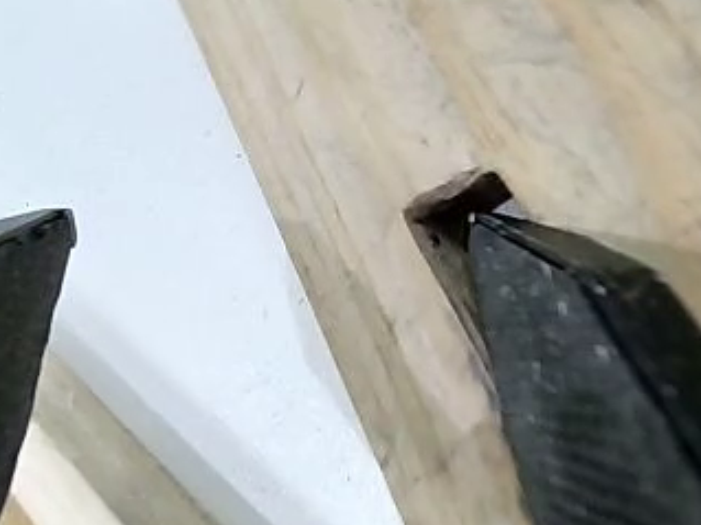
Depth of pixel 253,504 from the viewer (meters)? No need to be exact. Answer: 0.13
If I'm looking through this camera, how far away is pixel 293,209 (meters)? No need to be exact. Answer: 0.11
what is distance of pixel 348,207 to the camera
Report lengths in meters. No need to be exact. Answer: 0.11
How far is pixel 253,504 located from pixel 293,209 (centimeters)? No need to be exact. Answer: 6
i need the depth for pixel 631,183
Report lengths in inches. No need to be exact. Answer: 4
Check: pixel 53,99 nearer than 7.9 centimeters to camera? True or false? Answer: false
